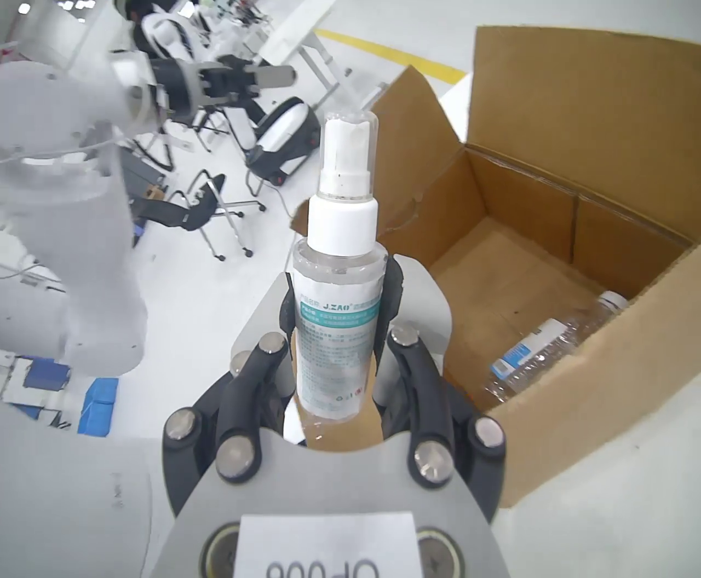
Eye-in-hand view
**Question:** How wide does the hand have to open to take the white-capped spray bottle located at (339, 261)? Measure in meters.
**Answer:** 0.035

